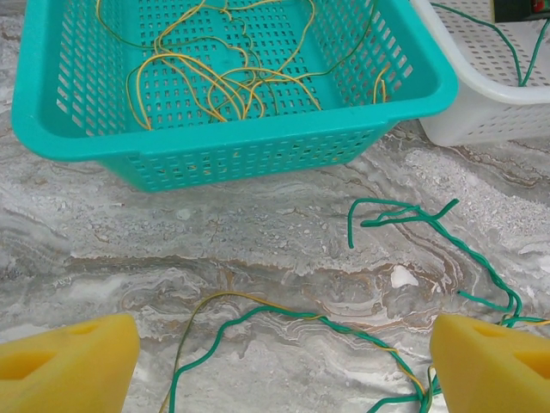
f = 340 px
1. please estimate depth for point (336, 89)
Around 0.332 m.
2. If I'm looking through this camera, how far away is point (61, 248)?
Around 0.248 m.
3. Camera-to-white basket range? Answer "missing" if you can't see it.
Around 0.252 m.
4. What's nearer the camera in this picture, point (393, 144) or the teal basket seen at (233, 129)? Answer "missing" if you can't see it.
The teal basket seen at (233, 129).
